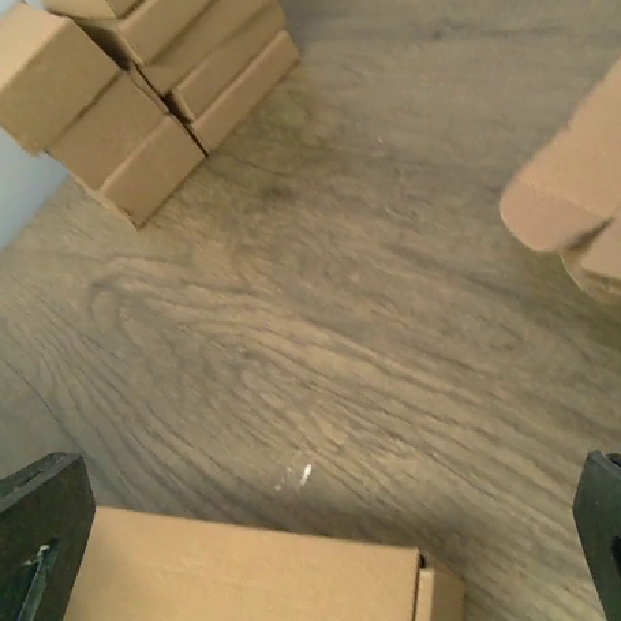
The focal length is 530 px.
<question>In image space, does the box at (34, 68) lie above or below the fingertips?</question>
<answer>above</answer>
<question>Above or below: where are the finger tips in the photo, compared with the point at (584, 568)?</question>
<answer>above</answer>
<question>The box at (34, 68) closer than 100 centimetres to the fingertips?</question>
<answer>yep</answer>
